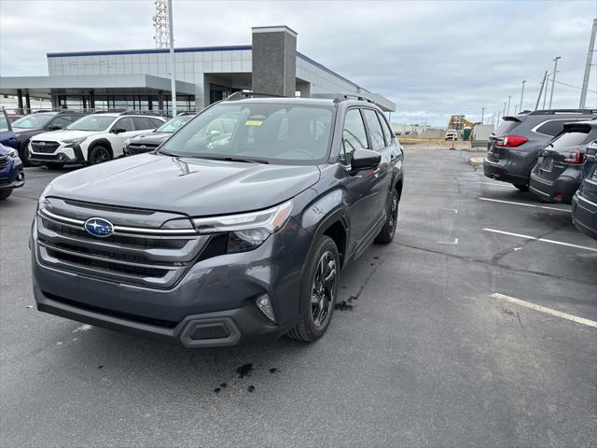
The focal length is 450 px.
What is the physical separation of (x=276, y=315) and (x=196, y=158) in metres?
1.70

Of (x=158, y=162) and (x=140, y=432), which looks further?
(x=158, y=162)

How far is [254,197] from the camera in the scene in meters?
2.68

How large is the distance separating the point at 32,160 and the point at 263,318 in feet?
40.4

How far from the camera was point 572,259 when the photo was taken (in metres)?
5.97

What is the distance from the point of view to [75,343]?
3348mm

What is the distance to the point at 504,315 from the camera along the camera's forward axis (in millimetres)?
4133

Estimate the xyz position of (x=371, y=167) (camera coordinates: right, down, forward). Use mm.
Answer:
(662, -510, 4035)

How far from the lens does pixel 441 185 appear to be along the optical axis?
13.1 meters

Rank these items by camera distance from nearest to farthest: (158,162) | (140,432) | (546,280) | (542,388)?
(140,432)
(542,388)
(158,162)
(546,280)

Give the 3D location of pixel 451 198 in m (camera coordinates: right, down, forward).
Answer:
(3.66, -0.62, 10.72)

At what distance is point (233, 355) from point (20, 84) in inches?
1919

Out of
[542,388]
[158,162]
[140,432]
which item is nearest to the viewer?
[140,432]

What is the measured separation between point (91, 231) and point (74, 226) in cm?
16

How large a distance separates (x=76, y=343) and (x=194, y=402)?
3.95ft

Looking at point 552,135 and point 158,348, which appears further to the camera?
point 552,135

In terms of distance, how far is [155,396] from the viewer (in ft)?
9.09

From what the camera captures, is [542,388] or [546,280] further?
[546,280]

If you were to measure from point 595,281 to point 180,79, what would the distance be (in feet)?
146

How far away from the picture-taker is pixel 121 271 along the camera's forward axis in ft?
8.47

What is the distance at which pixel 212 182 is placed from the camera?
2.91 metres

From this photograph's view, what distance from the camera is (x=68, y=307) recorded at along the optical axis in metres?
2.76

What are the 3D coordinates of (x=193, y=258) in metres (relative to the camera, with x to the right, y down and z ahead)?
(-0.58, 0.19, 2.48)
